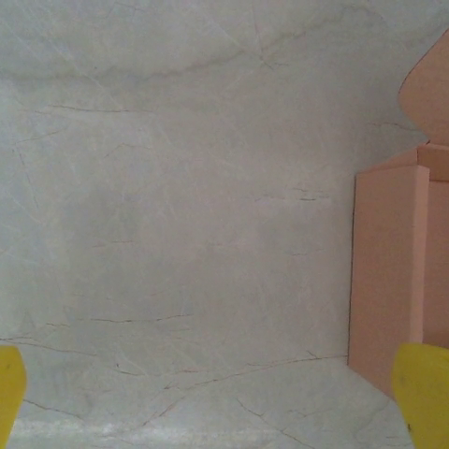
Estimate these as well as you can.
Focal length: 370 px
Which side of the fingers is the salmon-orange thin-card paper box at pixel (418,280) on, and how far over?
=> 0.087 m to the right
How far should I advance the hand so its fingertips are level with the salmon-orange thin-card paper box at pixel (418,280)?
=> 0.057 m
